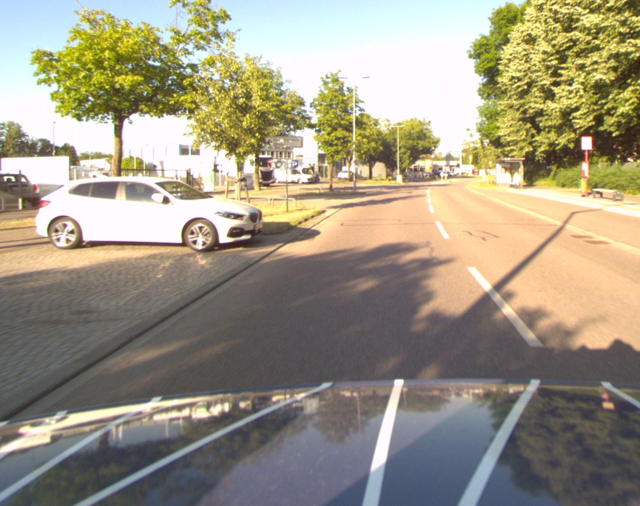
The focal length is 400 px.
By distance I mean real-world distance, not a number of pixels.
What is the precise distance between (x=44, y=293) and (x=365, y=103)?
27901 mm

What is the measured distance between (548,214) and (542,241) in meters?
5.78

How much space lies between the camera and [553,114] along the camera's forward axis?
79.6ft

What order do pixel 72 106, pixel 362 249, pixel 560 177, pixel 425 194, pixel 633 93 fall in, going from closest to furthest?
pixel 362 249, pixel 72 106, pixel 633 93, pixel 425 194, pixel 560 177

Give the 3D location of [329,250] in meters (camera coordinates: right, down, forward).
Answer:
(0.30, -0.07, 9.26)

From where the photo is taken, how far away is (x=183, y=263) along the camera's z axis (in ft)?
27.3

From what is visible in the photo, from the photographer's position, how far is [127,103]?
15972 millimetres

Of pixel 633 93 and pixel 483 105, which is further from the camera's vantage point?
pixel 483 105

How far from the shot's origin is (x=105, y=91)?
47.3 feet

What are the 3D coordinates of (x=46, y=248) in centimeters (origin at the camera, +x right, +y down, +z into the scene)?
(-510, -20, 911)

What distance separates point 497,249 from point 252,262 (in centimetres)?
507

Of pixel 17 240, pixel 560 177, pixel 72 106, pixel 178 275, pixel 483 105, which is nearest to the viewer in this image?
pixel 178 275

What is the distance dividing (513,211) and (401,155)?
1909 inches

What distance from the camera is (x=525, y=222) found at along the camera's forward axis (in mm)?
12249

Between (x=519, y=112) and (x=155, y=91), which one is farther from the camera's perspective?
(x=519, y=112)

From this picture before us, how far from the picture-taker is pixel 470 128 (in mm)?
37313

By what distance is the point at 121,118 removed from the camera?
1696 centimetres

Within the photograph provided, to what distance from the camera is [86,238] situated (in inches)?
354

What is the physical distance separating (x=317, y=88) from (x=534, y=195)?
1820 cm

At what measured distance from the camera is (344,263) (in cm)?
787

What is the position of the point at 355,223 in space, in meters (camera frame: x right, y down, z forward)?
(1.30, -1.00, 13.72)

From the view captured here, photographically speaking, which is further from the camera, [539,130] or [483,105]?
[483,105]

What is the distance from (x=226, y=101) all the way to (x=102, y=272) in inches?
280
